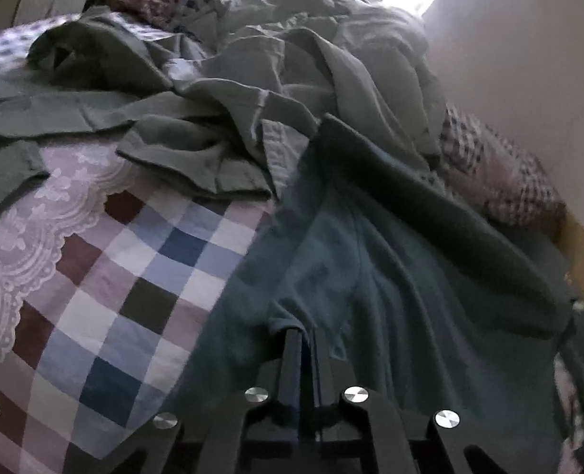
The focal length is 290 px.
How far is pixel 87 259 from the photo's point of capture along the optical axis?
12.7 centimetres

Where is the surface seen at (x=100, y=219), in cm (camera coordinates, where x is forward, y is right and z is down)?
(14.5, -11.2, -1.2)

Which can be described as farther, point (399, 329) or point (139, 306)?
point (399, 329)

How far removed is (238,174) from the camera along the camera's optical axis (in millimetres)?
231

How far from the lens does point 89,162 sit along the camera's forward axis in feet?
0.522

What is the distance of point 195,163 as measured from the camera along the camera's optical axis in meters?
0.193

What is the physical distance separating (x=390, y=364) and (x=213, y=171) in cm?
18.5

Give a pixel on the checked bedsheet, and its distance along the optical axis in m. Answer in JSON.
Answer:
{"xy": [141, 274], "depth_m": 0.141}

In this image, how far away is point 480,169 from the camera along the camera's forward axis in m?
0.858

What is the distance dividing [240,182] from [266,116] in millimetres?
105

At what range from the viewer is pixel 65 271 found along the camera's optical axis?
0.116m

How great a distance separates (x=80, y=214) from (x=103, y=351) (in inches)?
3.19

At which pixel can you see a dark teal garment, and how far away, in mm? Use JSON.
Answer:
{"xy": [403, 265], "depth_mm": 212}

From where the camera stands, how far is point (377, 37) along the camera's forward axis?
48.4 centimetres

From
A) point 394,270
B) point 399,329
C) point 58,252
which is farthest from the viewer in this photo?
point 394,270

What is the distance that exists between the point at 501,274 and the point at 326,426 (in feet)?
0.927

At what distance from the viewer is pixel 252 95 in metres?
0.240

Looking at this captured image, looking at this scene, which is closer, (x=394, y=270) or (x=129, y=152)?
(x=129, y=152)

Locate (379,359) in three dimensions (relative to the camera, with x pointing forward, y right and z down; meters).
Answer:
(0.157, 0.052, 0.071)
